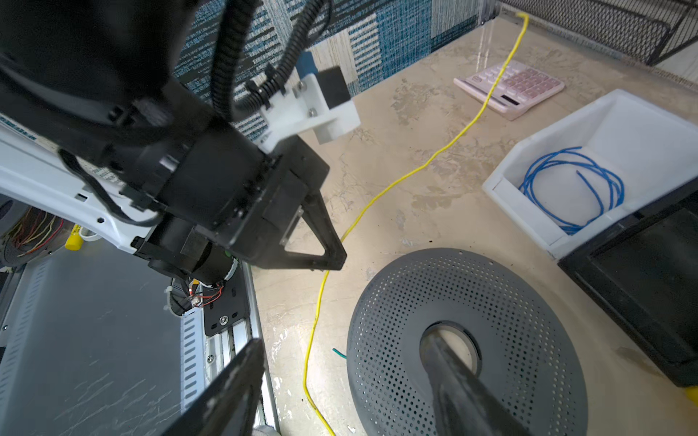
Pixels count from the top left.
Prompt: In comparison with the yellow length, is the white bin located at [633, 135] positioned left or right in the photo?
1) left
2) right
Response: 2

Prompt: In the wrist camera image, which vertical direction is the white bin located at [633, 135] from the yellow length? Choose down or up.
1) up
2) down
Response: 1

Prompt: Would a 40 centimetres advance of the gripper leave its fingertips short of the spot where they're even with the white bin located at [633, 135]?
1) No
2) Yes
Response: 1

